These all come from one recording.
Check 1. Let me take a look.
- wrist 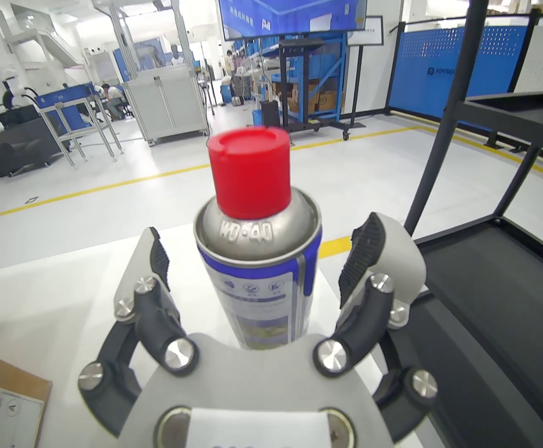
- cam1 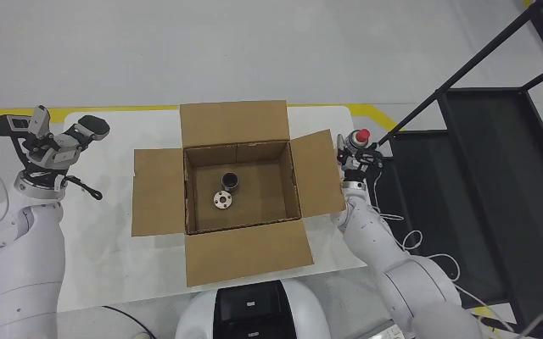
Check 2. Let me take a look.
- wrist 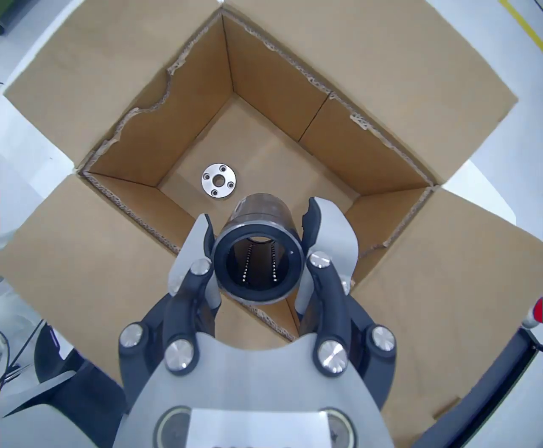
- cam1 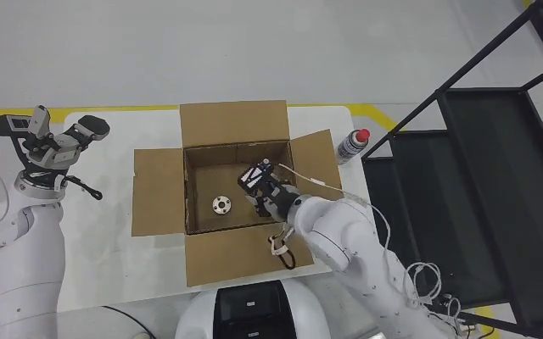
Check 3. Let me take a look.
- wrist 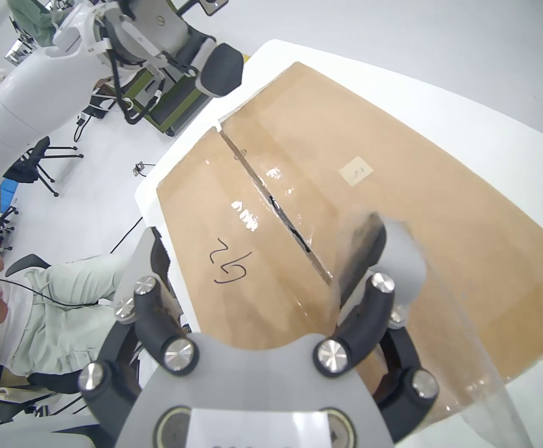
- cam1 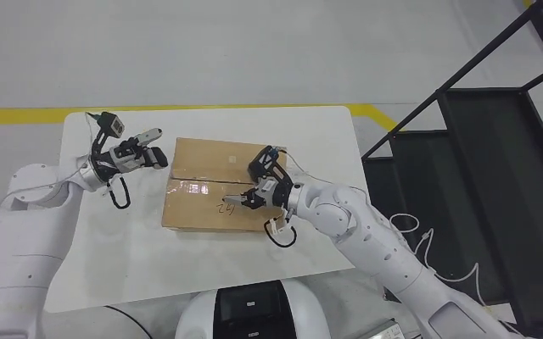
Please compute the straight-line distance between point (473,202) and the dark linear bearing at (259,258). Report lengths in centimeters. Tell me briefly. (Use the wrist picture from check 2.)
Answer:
Just about 50.6 centimetres.
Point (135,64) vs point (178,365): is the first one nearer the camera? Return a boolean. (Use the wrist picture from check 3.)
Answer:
false
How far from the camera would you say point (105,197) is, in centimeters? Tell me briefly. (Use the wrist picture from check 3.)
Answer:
The camera is 181.8 centimetres from point (105,197).
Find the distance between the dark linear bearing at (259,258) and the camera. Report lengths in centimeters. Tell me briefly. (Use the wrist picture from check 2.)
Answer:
12.9 centimetres from the camera.
